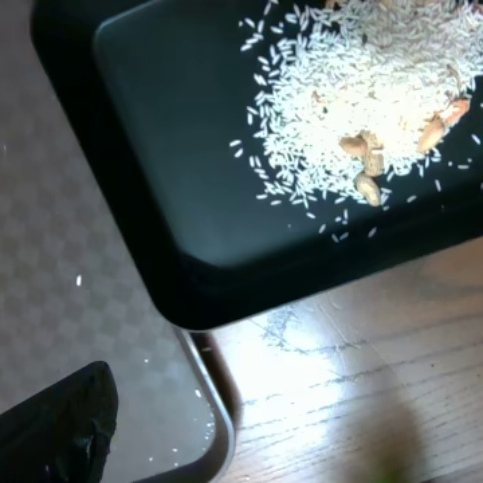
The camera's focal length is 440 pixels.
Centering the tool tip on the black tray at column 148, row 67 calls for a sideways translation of 8.7 centimetres to the left.
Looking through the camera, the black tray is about 24.3 centimetres away.
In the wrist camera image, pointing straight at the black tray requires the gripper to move up.
